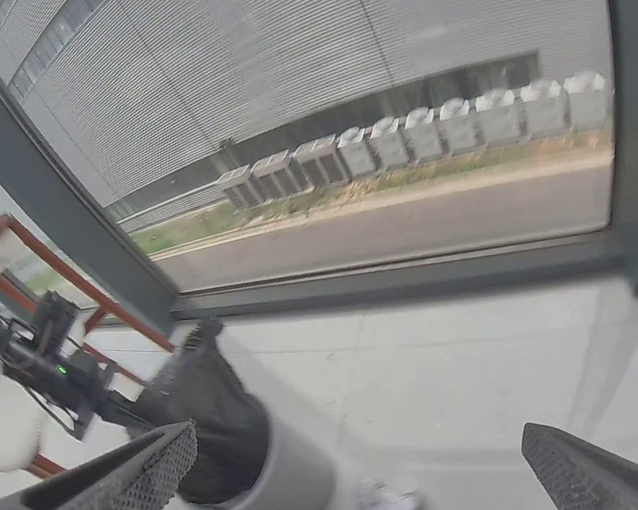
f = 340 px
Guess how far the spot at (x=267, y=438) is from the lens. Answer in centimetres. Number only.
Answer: 50.5
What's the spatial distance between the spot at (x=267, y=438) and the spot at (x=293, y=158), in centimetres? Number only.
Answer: 55.7
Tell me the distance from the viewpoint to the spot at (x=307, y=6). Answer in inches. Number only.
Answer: 20.7
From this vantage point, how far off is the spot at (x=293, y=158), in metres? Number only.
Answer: 0.750
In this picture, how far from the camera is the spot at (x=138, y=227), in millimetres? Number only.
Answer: 1094
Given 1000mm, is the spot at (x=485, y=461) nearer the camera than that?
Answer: yep
